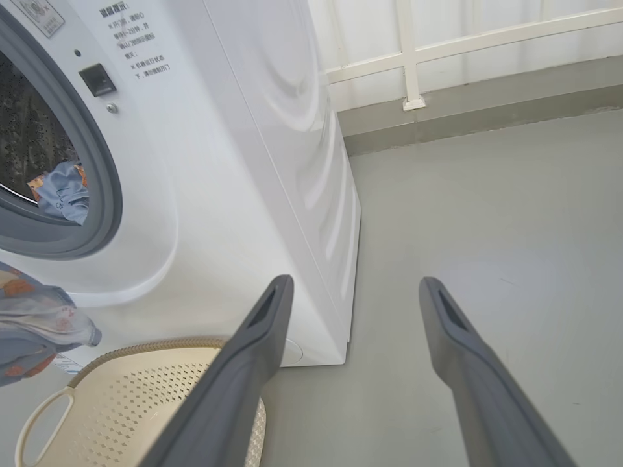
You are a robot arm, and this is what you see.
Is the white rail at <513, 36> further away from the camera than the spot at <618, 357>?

yes

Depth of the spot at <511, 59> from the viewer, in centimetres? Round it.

83 centimetres

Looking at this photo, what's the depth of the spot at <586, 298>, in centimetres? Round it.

40 centimetres

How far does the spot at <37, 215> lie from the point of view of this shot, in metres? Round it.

0.42 metres

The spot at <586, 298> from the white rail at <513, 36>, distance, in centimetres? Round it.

68 centimetres

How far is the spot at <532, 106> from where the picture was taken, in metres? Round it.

0.73 metres

